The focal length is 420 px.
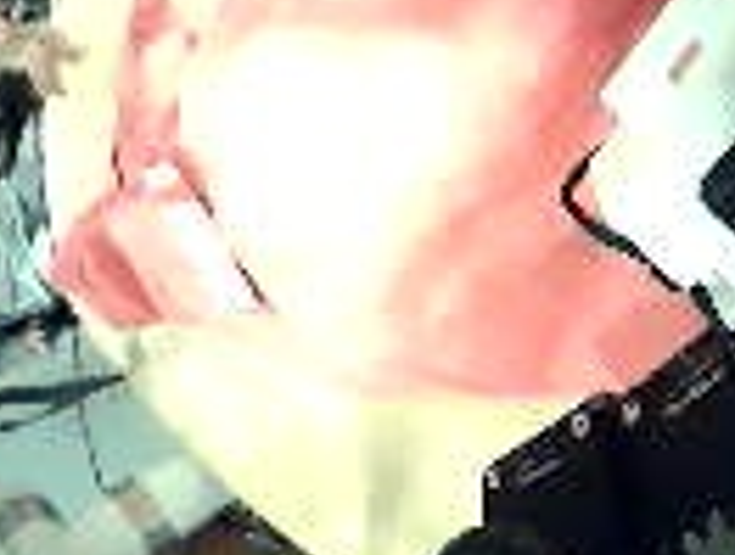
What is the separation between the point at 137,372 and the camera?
1.753ft

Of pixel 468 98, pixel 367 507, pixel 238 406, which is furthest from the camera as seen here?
pixel 238 406

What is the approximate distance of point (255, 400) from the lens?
361mm

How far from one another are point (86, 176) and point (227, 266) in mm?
315

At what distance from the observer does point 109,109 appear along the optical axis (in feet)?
1.231

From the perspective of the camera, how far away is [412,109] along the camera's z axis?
176 millimetres

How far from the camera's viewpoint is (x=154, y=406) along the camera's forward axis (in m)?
0.540

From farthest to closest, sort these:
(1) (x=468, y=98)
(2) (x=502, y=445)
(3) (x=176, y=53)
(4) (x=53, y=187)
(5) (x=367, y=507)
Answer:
(4) (x=53, y=187) > (5) (x=367, y=507) > (3) (x=176, y=53) > (2) (x=502, y=445) > (1) (x=468, y=98)

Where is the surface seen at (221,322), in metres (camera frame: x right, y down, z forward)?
(-0.119, 0.039, 0.349)

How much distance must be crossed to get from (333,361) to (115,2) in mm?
384

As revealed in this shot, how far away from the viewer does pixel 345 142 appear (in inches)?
7.85

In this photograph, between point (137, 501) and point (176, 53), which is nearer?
point (176, 53)

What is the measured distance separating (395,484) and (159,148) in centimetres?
29.7

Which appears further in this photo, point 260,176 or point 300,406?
point 300,406

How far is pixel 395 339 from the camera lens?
237mm

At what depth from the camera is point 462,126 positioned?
0.549ft

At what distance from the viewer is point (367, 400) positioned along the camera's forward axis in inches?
10.79

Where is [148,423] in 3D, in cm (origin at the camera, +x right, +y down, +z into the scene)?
(-103.1, 72.2, 192.6)

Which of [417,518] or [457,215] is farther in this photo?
[417,518]

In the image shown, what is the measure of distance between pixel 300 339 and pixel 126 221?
0.156m

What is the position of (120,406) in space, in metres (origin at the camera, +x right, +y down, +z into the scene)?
(-1.186, 0.665, 1.938)

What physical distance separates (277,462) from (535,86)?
369 millimetres

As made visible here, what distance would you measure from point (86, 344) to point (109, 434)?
22.36 inches
